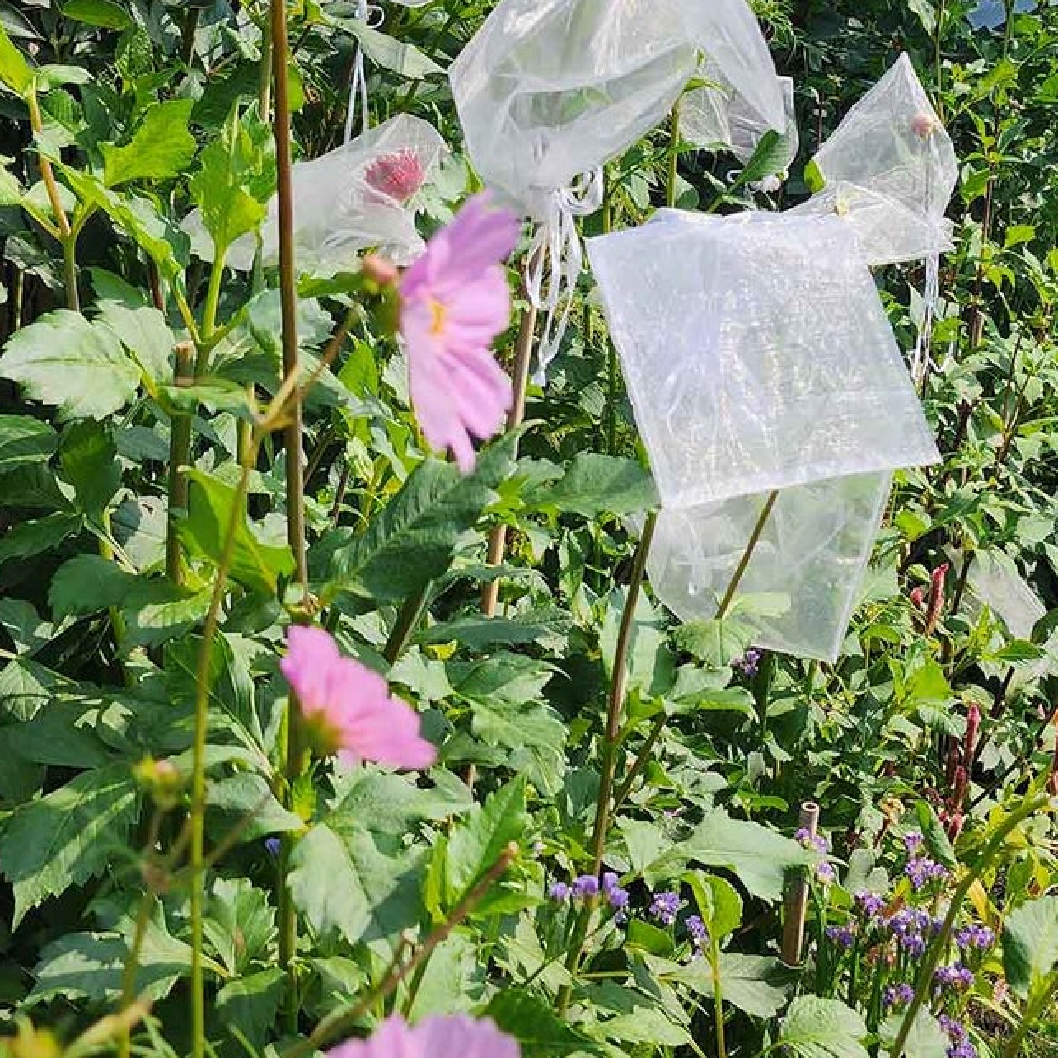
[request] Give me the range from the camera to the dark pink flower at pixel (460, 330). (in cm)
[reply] 75.2cm
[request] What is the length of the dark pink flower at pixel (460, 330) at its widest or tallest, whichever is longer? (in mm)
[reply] 86mm
